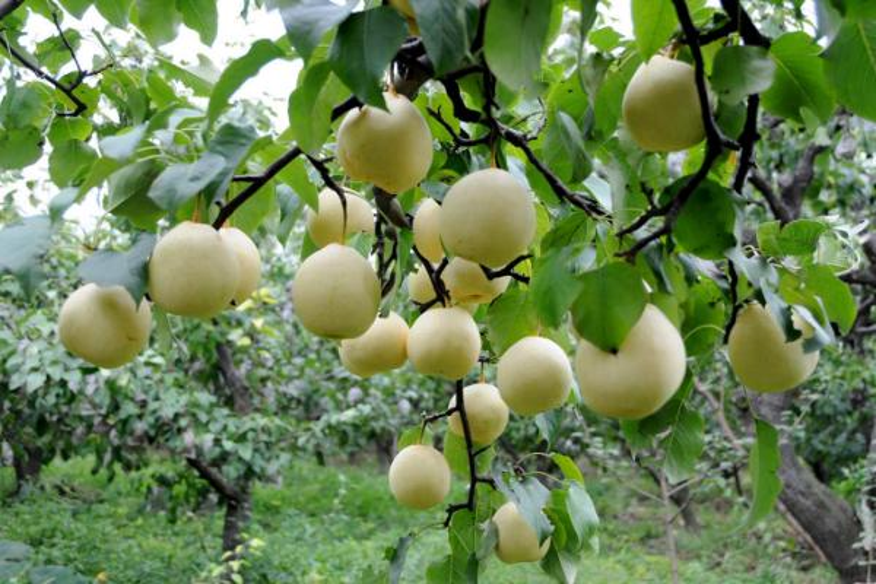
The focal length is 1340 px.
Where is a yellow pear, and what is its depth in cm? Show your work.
Position in the image: (632, 368)
Opposite edges: (586, 403), (681, 336)
Span in the image = sqrt((681 - 586)^2 + (403 - 336)^2) = 116 px
Actual span: about 8.8 cm
Distance from the camera = focal length * actual span / span in the image = 1340 * 8.8 / 116 = 101.7 cm
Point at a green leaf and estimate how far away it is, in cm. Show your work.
Position in the image: (764, 472)
Opposite edges: (759, 520), (767, 422)
Span in the image = sqrt((767 - 759)^2 + (520 - 422)^2) = 98 px
Actual span: about 8.4 cm
Distance from the camera = focal length * actual span / span in the image = 1340 * 8.4 / 98 = 114.9 cm
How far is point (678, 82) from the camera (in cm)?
100.3
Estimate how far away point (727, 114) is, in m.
1.050
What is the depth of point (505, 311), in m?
1.386
